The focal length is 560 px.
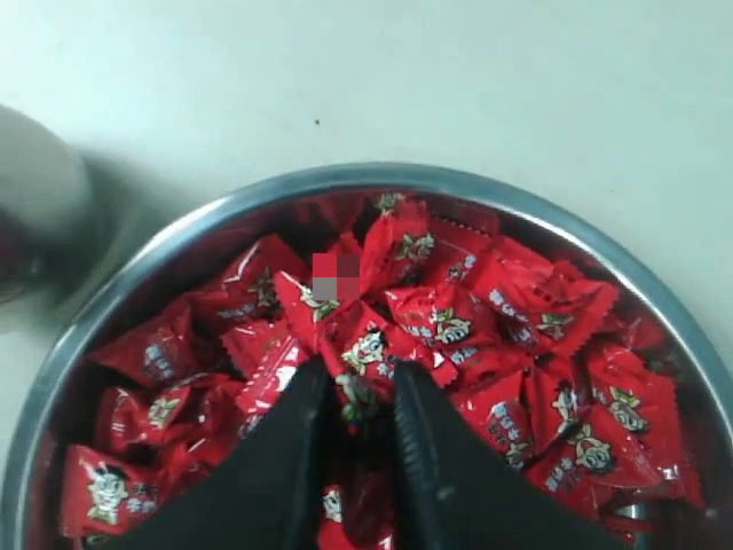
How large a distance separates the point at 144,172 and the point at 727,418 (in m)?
0.208

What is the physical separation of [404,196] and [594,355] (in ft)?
0.278

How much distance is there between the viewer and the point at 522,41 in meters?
0.208

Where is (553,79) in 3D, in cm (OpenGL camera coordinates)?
(6.9, 6.3, -20.8)

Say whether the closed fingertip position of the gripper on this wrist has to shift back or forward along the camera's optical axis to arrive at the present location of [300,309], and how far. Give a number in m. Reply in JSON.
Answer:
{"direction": "forward", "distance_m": 0.065}

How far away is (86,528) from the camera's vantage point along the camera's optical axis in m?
0.178

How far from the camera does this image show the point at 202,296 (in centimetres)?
18.6

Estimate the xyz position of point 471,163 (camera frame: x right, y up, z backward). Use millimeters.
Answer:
(39, 32, -208)

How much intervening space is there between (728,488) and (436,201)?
0.404 ft

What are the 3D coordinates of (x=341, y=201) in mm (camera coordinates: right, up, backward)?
(-7, 16, -178)

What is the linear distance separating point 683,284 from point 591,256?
2.37 inches

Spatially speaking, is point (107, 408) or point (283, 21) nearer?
point (107, 408)

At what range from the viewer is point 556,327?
0.573 feet

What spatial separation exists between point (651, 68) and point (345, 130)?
0.371 ft

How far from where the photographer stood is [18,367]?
209 mm

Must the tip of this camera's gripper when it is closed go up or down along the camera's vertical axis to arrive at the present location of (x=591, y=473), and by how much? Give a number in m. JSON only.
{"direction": "down", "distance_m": 0.039}

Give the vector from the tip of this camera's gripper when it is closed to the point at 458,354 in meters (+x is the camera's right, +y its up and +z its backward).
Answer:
(0.032, -0.003, -0.069)

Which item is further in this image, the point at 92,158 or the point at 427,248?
the point at 92,158

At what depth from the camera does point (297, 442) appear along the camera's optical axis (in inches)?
3.54

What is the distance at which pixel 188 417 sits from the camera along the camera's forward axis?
6.97 inches

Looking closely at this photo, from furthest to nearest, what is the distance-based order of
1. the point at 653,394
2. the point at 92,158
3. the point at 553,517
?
the point at 92,158
the point at 653,394
the point at 553,517

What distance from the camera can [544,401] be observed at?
183 millimetres

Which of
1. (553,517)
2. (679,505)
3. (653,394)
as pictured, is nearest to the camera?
(553,517)

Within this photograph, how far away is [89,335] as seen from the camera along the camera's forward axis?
17.1 centimetres

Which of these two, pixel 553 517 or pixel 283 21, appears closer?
pixel 553 517

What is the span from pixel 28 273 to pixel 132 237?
0.050m

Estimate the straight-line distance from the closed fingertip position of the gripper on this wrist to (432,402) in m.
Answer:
0.023
